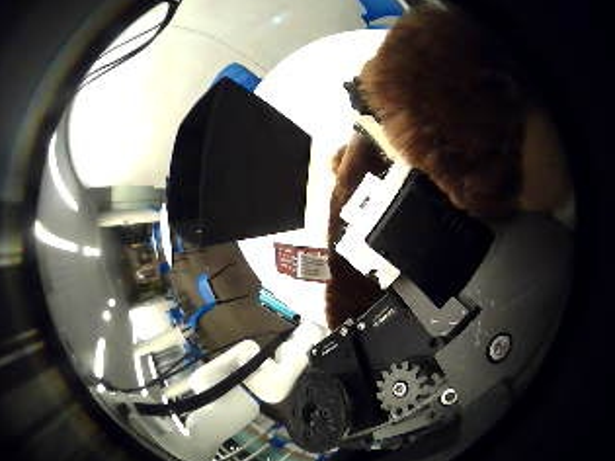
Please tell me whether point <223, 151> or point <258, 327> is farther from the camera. point <258, 327>
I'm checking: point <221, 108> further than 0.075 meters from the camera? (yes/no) yes
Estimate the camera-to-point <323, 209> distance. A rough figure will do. about 0.4 meters
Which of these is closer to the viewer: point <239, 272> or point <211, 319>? point <239, 272>
